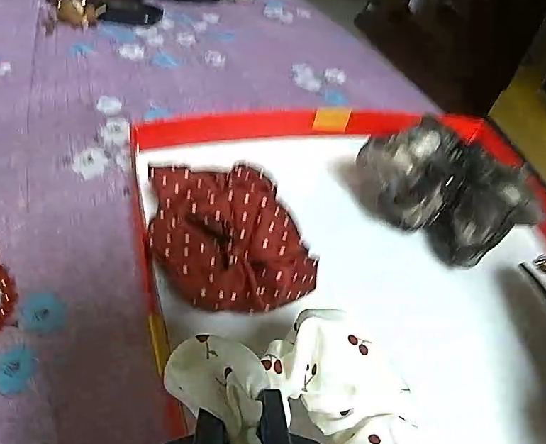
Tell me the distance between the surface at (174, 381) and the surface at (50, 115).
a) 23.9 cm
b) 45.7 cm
a) 23.9 cm
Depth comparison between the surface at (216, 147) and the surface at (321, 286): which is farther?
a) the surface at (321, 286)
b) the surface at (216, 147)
b) the surface at (216, 147)
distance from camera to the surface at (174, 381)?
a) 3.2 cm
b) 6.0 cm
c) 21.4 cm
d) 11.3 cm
d) 11.3 cm
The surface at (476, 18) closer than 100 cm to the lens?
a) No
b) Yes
a) No
